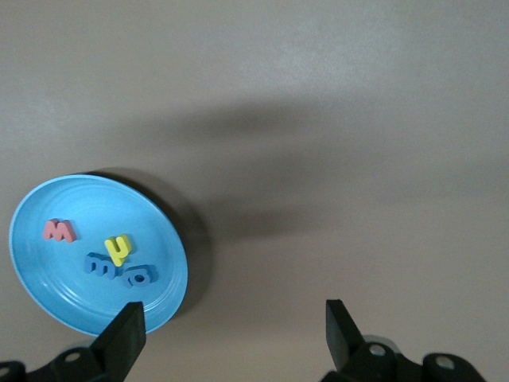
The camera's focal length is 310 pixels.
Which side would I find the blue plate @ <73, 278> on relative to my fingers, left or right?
left

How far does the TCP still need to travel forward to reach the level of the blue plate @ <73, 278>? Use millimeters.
192 millimeters

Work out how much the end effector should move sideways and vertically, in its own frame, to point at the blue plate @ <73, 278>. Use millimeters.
203 millimeters left and 65 millimeters down

